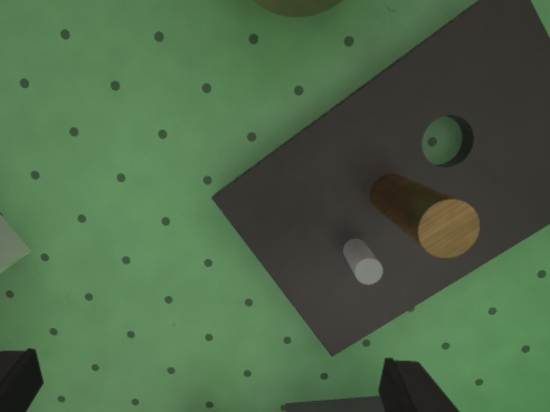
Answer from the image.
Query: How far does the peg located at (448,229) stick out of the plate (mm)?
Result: 62
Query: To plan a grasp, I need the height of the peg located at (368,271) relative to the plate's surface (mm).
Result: 28
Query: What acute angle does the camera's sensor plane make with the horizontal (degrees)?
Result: 11
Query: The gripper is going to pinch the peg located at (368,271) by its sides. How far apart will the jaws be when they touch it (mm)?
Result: 10
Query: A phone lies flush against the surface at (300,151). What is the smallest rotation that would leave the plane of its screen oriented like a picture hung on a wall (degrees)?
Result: 90
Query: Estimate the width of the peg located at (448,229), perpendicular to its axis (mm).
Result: 17
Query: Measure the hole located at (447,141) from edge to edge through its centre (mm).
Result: 20
